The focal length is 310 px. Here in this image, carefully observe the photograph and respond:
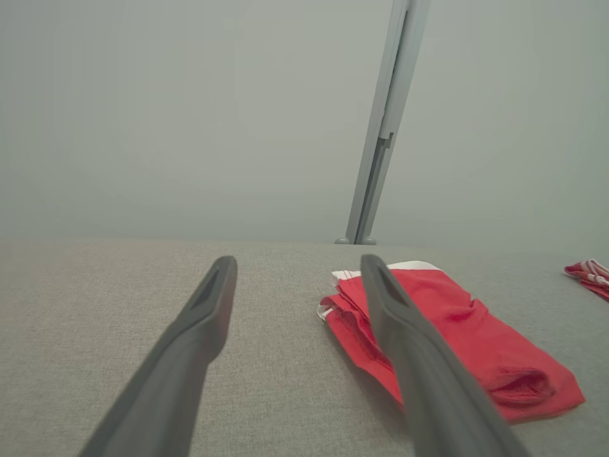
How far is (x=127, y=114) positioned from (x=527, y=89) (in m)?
0.846

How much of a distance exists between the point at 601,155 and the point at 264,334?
100.8 cm

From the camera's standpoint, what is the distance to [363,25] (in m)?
0.578

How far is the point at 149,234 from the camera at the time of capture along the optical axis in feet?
2.174

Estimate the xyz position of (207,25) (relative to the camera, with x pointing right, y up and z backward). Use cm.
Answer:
(-16.7, 35.2, -52.7)

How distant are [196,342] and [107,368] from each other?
201 mm

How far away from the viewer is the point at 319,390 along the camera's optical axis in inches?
8.86

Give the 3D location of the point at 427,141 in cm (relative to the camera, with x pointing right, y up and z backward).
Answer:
(28.1, 19.7, -71.4)

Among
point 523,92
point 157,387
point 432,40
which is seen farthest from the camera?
point 523,92

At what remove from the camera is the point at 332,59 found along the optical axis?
593mm

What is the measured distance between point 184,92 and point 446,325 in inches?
21.99

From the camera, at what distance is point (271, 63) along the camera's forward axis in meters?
0.575

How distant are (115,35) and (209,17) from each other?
0.160m

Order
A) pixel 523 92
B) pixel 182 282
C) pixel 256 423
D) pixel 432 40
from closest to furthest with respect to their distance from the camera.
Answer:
pixel 256 423
pixel 182 282
pixel 432 40
pixel 523 92

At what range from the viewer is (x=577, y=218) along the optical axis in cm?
87.1

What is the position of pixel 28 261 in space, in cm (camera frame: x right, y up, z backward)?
(-30.6, -3.7, -33.9)

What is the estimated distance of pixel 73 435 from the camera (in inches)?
7.03

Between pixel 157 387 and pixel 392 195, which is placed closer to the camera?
pixel 157 387

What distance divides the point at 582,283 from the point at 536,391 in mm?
339

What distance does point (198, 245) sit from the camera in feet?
1.364

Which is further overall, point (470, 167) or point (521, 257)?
point (470, 167)

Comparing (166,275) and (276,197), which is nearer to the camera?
(166,275)

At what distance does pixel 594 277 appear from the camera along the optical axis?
0.427 m
